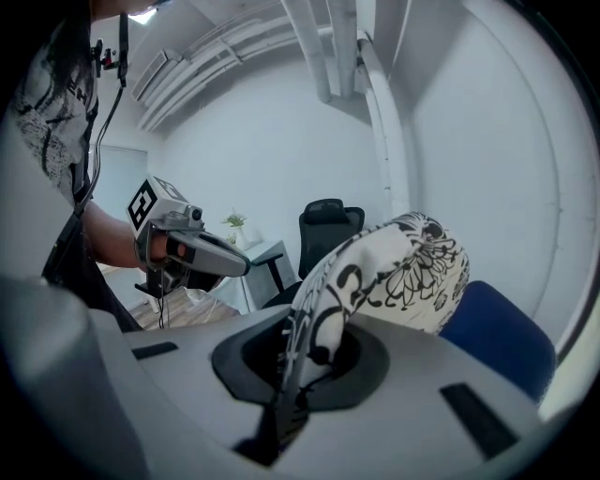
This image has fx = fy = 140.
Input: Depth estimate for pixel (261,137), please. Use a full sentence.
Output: Pixel (261,137) has a depth from the camera of 119.3 cm.
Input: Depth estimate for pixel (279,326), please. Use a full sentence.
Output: Pixel (279,326) has a depth from the camera of 7.3 cm.
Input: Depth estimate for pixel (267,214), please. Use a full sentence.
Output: Pixel (267,214) has a depth from the camera of 130.6 cm.
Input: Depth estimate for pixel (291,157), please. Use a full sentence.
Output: Pixel (291,157) has a depth from the camera of 115.9 cm.
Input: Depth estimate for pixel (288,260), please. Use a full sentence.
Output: Pixel (288,260) has a depth from the camera of 133.1 cm.
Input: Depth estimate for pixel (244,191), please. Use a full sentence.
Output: Pixel (244,191) has a depth from the camera of 133.6 cm.
